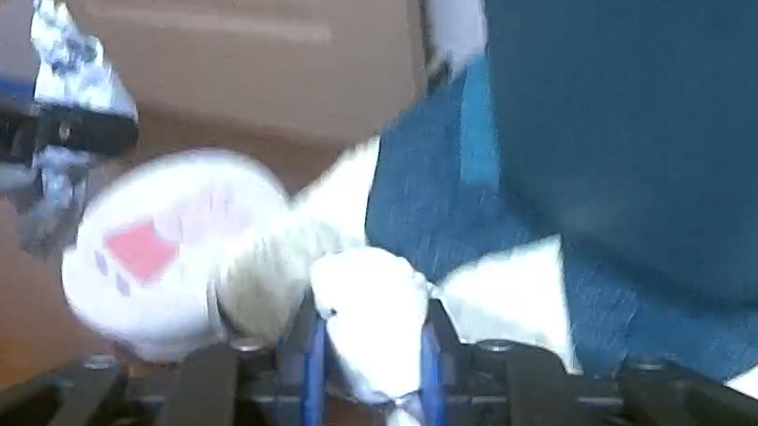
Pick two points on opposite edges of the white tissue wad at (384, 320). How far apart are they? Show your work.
Physical size ~ 1.9 cm
Opposite edges: (330, 340), (428, 305)
Apparent size = sqrt((428 - 330)**2 + (340 - 305)**2) = 104 px
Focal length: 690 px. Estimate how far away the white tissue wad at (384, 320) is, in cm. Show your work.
Distance from the camera = focal length * physical size / apparent size = 690 * 1.9 / 104 = 12.6 cm
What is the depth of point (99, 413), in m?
0.08
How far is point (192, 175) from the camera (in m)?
0.84
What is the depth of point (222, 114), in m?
1.21
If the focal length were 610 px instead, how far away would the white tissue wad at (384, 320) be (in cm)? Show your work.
Distance from the camera = focal length * physical size / apparent size = 610 * 1.9 / 104 = 11.1 cm
